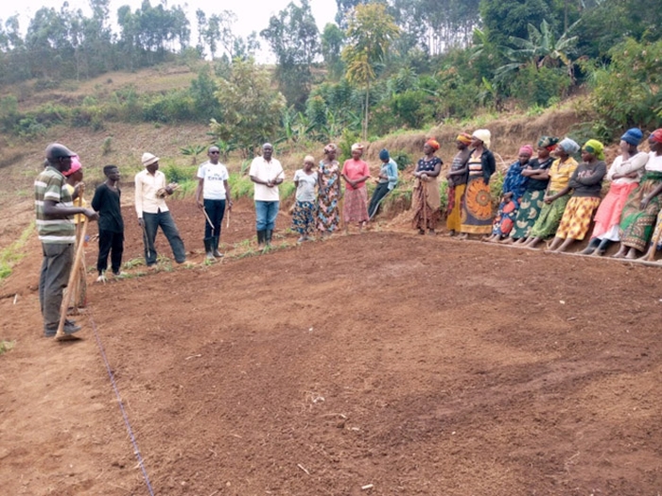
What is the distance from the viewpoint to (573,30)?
20.8 m

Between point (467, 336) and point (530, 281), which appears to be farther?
point (530, 281)

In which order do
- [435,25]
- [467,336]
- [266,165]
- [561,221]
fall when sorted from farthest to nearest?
[435,25], [266,165], [561,221], [467,336]

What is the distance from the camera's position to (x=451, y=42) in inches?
1841

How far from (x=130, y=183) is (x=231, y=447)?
1050 inches

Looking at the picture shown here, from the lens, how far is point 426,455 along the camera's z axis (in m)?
2.72

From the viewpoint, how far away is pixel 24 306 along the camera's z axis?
21.3 feet

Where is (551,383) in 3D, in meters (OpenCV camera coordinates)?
(1.32, 0.81, 3.29)

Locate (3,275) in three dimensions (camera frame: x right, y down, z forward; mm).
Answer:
(-5494, 460, 9188)

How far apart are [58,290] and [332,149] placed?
15.0 feet

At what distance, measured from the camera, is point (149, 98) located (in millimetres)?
46000

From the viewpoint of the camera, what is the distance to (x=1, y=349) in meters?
4.86

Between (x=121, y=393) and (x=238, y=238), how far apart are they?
22.8ft

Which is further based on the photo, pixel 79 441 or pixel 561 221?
pixel 561 221

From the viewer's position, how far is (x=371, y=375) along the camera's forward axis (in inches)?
141

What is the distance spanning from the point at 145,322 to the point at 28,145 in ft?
134

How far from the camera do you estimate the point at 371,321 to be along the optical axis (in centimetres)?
460

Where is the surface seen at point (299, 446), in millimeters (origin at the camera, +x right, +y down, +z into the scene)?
(-167, 1048, 2891)

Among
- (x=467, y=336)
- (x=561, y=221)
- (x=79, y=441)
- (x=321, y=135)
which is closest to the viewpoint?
(x=79, y=441)

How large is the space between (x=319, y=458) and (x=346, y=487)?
268mm

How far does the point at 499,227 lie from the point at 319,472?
576cm

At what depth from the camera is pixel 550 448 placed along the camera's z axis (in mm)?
2672

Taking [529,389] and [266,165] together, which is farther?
[266,165]
